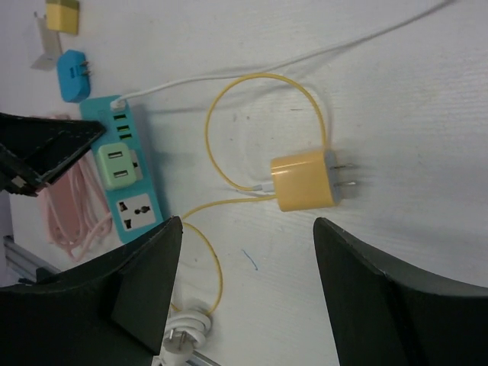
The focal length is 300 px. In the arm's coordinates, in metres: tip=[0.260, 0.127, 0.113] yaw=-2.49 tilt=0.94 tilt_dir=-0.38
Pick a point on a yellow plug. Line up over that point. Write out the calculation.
Yellow plug: pixel (306, 178)
Going straight down, the gripper lands at: (312, 203)
Error right in the image ≈ -0.004 m
Error up in the image ≈ 0.017 m
Image right, in the arm's axes = (cos(yaw), sin(yaw)) = (cos(-2.49), sin(-2.49)) = (-0.795, -0.606)
Image up, in the arm's axes = (-sin(yaw), cos(yaw)) = (0.606, -0.795)
Move = error right * image right + error up * image up = -0.004 * (-0.795, -0.606) + 0.017 * (0.606, -0.795) = (0.013, -0.011) m
Target = tip + move = (0.260, 0.127) + (0.013, -0.011) = (0.273, 0.116) m
Distance to move = sqrt(0.013^2 + (-0.011)^2) = 0.017 m
Lined up before moving (within 0.02 m)? 0.017 < 0.02, so yes
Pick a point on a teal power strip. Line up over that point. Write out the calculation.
Teal power strip: pixel (133, 201)
Going straight down, the gripper lands at: (312, 203)
Error right in the image ≈ -0.189 m
Error up in the image ≈ -0.014 m
Image right, in the arm's axes = (cos(yaw), sin(yaw)) = (cos(-2.49), sin(-2.49)) = (-0.795, -0.606)
Image up, in the arm's axes = (-sin(yaw), cos(yaw)) = (0.606, -0.795)
Move = error right * image right + error up * image up = -0.189 * (-0.795, -0.606) + (-0.014) * (0.606, -0.795) = (0.142, 0.126) m
Target = tip + move = (0.260, 0.127) + (0.142, 0.126) = (0.402, 0.253) m
Distance to move = sqrt(0.142^2 + 0.126^2) = 0.190 m
Lined up before moving (within 0.02 m)? 0.190 >= 0.02, so no
